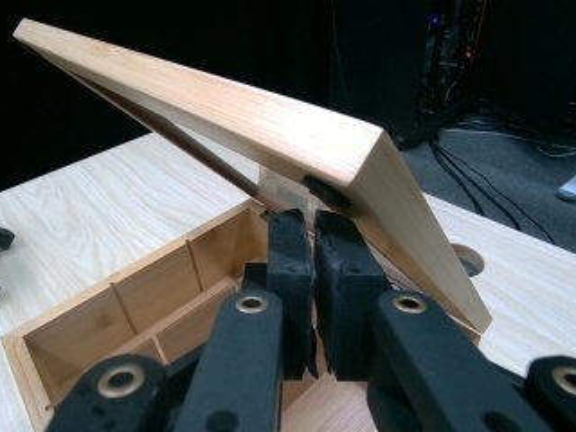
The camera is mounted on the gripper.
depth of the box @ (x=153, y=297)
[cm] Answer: 33.7
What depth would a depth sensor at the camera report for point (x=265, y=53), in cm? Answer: 151.3
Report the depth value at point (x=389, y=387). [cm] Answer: 7.0
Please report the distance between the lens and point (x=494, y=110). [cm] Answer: 226.0
